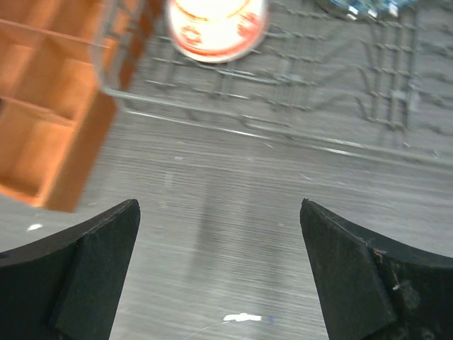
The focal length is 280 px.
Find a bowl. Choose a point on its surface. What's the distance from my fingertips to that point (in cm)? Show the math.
Where the fingertips would meet: at (218, 206), depth: about 14.9 cm
Bowl: at (211, 31), depth: about 27.3 cm
Ahead = object depth - fingertip depth = 27.3 - 14.9 = 12.4 cm
Right of the fingertips: about -0.9 cm
Down from the fingertips: about -15.8 cm
Straight-line distance = sqrt(ahead^2 + right^2 + down^2) = sqrt(12.4^2 + (-0.9)^2 + (-15.8)^2) = 20.1 cm
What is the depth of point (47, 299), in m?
0.073
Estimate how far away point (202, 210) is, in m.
0.280
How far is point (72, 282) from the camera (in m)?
0.085
